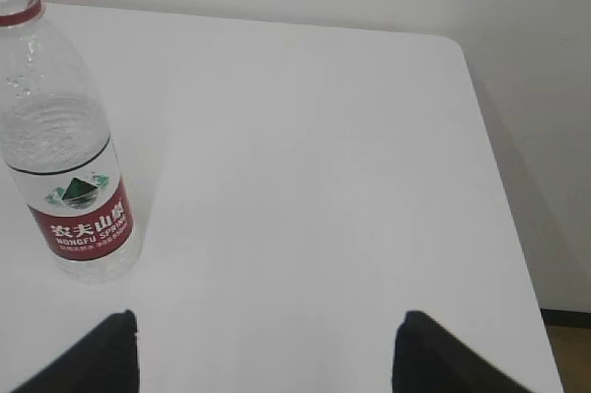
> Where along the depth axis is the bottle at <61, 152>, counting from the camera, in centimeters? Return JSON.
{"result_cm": 28.1}
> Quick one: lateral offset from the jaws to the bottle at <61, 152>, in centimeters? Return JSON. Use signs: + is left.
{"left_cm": 11.1}
